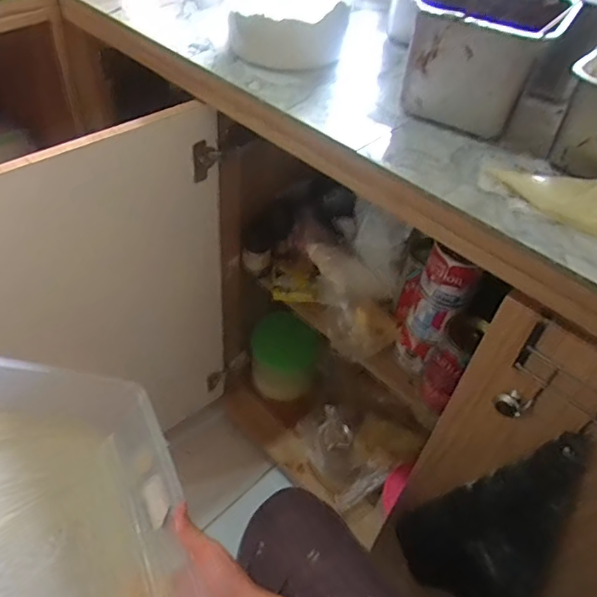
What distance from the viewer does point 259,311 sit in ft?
3.524

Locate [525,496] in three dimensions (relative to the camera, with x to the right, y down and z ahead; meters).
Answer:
(0.224, 0.196, 0.545)

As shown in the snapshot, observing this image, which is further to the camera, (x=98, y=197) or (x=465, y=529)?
(x=98, y=197)

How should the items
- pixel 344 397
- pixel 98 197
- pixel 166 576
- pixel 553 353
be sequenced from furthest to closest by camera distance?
1. pixel 344 397
2. pixel 98 197
3. pixel 166 576
4. pixel 553 353

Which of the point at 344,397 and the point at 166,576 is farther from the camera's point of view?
the point at 344,397

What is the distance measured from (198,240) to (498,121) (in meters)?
0.487

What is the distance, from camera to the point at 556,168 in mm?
499

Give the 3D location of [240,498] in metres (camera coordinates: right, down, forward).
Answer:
(-0.120, 0.409, 1.078)

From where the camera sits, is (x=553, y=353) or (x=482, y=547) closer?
(x=553, y=353)

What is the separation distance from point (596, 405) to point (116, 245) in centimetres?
69.1

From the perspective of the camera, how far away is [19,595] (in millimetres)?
426

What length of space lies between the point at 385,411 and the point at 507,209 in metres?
0.644

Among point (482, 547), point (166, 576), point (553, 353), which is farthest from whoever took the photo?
point (482, 547)

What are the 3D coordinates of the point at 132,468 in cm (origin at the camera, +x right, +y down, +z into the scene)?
(-18.9, 19.3, 58.9)

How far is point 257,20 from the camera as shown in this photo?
583 mm

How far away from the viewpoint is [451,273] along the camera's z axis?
66.1cm

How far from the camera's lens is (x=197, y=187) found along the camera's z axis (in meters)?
0.768

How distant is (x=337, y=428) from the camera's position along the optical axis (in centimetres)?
105.1

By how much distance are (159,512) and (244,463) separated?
0.577 meters

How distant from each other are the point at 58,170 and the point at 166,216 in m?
0.172

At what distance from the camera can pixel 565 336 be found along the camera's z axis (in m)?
0.455

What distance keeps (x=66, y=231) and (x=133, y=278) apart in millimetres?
134

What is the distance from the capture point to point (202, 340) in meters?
1.008
